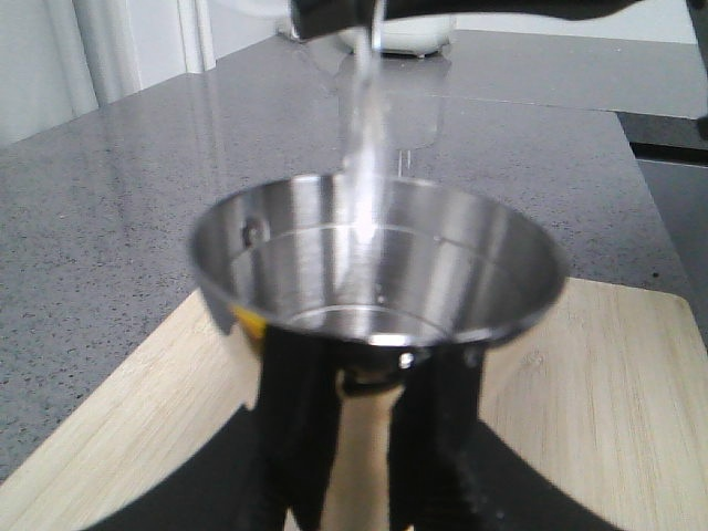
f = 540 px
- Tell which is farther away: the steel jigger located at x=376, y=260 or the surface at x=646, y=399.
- Farther: the surface at x=646, y=399
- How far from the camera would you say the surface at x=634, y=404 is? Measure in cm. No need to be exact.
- 25 centimeters, roughly.
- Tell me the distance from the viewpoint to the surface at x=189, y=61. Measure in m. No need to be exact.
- It's about 0.84 meters away.
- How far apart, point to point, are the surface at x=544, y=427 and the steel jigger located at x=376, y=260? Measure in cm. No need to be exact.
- 14 centimeters
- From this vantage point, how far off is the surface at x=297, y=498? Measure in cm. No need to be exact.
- That's 8 centimeters.
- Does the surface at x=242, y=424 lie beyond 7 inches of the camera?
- No.
